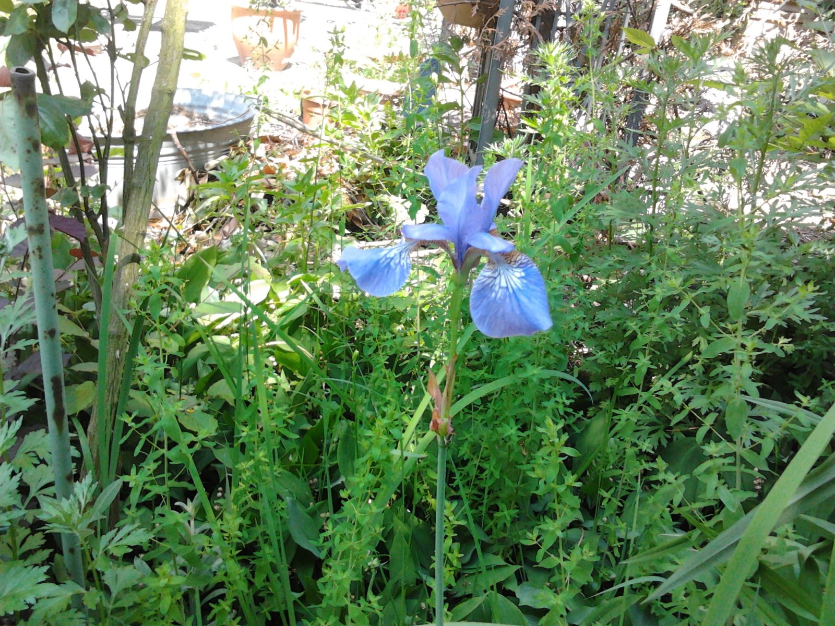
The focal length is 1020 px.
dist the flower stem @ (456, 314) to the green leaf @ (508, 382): 3.6 in
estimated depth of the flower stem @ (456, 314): 15.2 in
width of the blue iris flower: 3.0 in
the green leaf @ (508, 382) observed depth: 18.4 in
